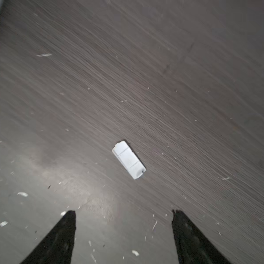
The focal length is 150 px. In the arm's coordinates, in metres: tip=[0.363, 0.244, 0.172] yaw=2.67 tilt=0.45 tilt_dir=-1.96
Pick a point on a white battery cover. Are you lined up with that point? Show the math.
White battery cover: at (128, 159)
Spot straight below the gripper: (127, 165)
Gap right in the image ≈ 0.002 m
Gap up in the image ≈ 0.009 m
Image right, in the arm's axes = (cos(yaw), sin(yaw)) = (cos(2.67), sin(2.67)) = (-0.891, 0.454)
Image up, in the arm's axes = (-sin(yaw), cos(yaw)) = (-0.454, -0.891)
Move = gap right · image right + gap up · image up = 0.002 · (-0.891, 0.454) + 0.009 · (-0.454, -0.891) = (-0.006, -0.007) m
Target = tip + move = (0.363, 0.244) + (-0.006, -0.007) = (0.357, 0.237) m
Distance to move = √((-0.006)² + (-0.007)²) = 0.009 m
Lined up (within 0.02 m)? 0.009 < 0.02, so yes
